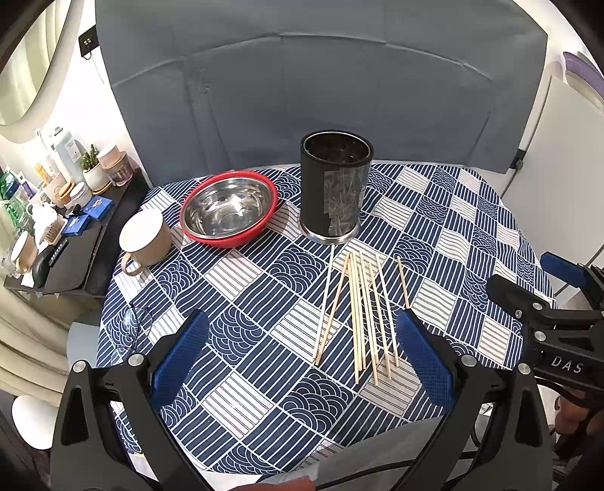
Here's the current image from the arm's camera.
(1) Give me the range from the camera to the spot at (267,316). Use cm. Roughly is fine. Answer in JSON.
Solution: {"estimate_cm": 33}
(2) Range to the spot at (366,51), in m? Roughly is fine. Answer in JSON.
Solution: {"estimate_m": 0.32}
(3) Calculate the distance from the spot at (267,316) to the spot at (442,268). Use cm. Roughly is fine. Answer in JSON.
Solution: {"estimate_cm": 32}
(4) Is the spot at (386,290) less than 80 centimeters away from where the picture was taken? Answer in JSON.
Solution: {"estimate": true}
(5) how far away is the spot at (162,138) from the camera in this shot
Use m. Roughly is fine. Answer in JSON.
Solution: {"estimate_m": 0.43}
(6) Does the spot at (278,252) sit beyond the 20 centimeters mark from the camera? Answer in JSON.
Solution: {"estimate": true}
